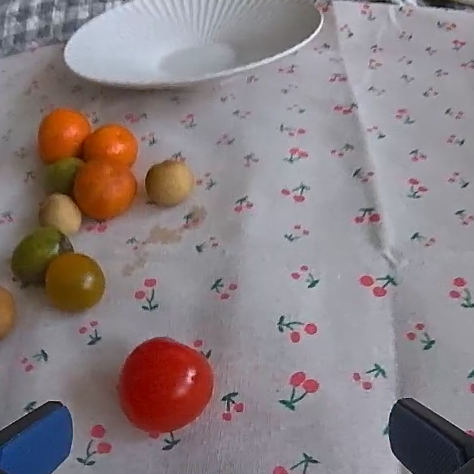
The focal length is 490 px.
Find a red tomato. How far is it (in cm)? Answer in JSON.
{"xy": [164, 379], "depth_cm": 18.5}
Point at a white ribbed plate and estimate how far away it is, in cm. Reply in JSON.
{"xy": [179, 36], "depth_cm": 41.8}
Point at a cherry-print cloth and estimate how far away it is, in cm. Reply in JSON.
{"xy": [421, 209], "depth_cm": 26.1}
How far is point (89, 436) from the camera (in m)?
0.198
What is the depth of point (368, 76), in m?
0.359
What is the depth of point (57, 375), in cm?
21.8
